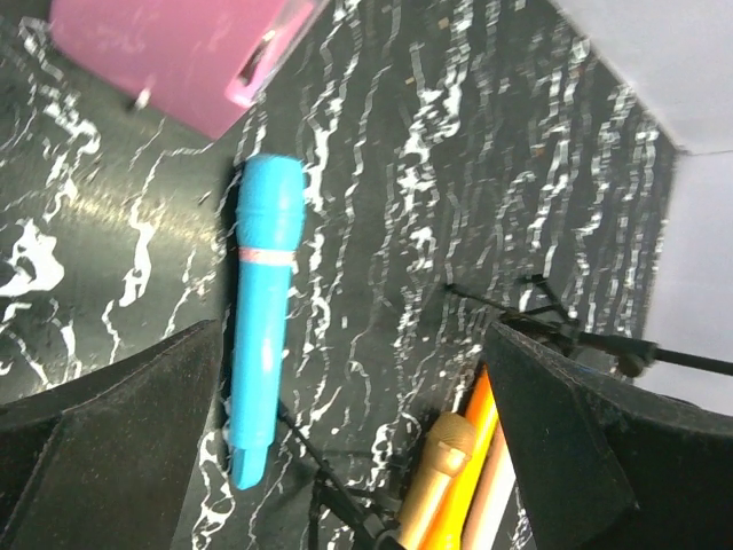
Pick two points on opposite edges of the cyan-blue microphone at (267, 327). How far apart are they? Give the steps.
Physical span ≈ 22.7 cm
Opposite edges: (262, 478), (273, 156)
Span in pixels = √((273 - 262)² + (478 - 156)²) = 322 px
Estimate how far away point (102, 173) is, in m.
0.26
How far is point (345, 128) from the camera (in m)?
0.36
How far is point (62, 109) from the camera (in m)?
0.25
